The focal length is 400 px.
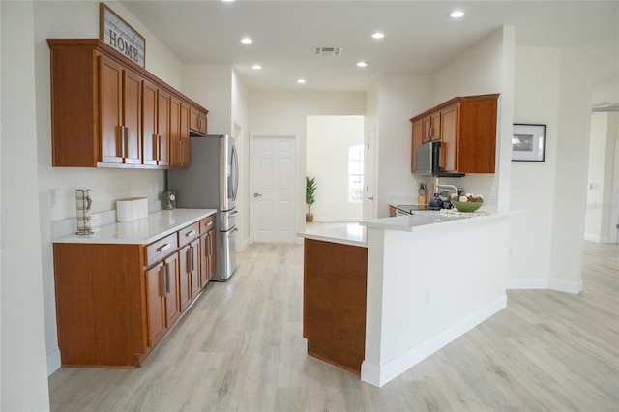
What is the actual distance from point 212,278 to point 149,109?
2158 mm

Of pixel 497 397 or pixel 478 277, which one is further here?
pixel 478 277

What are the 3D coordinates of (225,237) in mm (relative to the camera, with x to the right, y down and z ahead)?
(-1008, 379, 4766)

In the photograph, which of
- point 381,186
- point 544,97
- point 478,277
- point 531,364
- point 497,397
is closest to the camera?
point 497,397

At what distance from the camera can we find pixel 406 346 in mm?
2691

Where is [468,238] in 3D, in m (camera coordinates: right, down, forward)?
(1.32, 0.27, 3.28)

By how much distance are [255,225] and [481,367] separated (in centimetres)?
535

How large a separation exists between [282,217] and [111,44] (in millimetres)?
4535

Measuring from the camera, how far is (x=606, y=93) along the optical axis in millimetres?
6230

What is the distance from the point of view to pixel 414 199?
20.4 ft

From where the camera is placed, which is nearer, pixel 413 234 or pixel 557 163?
pixel 413 234

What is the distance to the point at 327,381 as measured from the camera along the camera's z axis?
8.21 ft

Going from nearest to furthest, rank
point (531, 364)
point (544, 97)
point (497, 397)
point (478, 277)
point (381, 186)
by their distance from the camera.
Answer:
point (497, 397), point (531, 364), point (478, 277), point (544, 97), point (381, 186)

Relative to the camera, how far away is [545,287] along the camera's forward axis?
465 centimetres

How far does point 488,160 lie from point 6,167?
4.05 meters

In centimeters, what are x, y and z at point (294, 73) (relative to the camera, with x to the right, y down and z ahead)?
(-23, -201, 604)

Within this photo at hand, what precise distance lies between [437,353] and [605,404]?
100cm

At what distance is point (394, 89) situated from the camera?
20.1ft

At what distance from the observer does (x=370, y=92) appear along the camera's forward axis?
22.6ft

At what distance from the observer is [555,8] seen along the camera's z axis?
3.53 m

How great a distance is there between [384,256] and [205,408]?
133cm

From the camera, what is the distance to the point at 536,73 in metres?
4.49

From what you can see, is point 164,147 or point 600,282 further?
point 600,282
